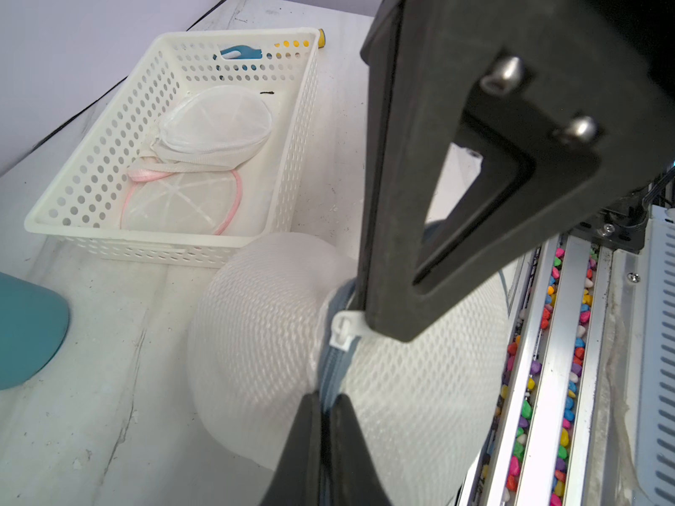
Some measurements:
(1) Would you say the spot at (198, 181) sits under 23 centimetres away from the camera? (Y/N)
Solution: N
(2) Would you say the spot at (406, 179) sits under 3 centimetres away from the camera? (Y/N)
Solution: N
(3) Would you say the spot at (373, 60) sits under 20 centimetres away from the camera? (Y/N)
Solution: Y
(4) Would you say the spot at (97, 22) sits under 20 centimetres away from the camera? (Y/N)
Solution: N
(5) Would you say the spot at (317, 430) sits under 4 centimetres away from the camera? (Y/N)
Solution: N
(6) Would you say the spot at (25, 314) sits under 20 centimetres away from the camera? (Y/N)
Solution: N
